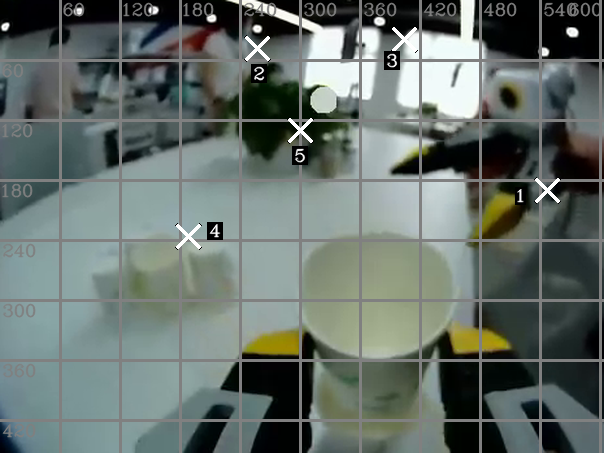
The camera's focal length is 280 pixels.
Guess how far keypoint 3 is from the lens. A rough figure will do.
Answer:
The depth is 425 centimeters.
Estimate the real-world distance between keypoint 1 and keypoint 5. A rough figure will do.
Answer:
69 centimeters or so.
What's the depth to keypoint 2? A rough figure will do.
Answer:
The camera is 565 centimeters from keypoint 2.
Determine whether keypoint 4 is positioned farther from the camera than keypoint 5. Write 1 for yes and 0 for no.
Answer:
0
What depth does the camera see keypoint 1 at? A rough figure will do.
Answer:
About 15 centimeters.
